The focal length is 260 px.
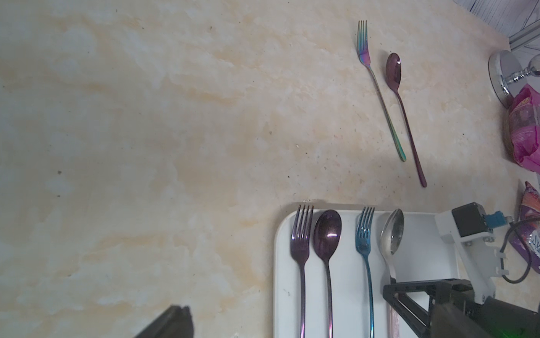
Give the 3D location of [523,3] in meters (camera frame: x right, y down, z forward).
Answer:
(0.655, -0.402, 0.576)

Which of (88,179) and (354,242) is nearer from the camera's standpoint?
(88,179)

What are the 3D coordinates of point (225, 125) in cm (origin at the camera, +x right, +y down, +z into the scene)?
(-4.6, -4.4, 28.1)

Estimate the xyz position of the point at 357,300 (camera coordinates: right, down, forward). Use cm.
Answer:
(10.5, 14.5, 29.8)

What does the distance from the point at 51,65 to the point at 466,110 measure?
0.643 metres

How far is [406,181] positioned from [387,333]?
0.195 metres

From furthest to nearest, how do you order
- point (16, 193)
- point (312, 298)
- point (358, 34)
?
point (358, 34)
point (312, 298)
point (16, 193)

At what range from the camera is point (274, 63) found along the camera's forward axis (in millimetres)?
320

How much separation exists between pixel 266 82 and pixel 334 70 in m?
0.115

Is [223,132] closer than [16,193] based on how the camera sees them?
No

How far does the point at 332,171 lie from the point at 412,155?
0.544 feet

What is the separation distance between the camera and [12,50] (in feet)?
0.740

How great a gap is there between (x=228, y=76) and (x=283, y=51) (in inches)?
3.42

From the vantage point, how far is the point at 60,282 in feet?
0.696

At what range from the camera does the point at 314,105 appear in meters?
0.332

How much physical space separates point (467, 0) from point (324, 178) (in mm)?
647

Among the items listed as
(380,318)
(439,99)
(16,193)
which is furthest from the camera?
(439,99)

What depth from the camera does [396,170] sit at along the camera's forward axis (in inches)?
14.64

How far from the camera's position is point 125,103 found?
0.249 m

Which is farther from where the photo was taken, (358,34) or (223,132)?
(358,34)

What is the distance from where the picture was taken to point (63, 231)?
21.8 centimetres

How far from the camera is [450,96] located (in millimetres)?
473

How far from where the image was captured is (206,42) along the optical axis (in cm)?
29.0
